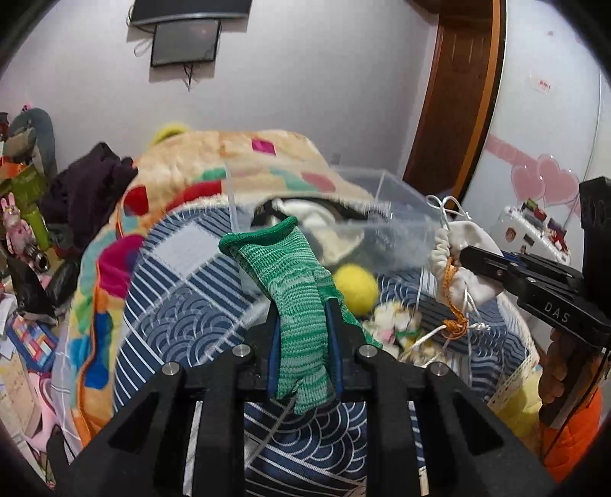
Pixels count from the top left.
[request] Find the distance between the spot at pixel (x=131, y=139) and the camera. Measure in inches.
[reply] Looks like 41.5 in.
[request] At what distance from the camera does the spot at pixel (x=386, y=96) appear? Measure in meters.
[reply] Maybe 1.681 m.
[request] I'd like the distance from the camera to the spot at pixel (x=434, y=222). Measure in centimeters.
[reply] 24.3 cm from the camera.
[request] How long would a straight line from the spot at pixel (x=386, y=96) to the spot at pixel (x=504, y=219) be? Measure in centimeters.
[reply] About 161.6 cm.
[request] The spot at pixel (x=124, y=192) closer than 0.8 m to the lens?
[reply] yes
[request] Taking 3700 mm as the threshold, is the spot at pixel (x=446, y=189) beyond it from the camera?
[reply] no
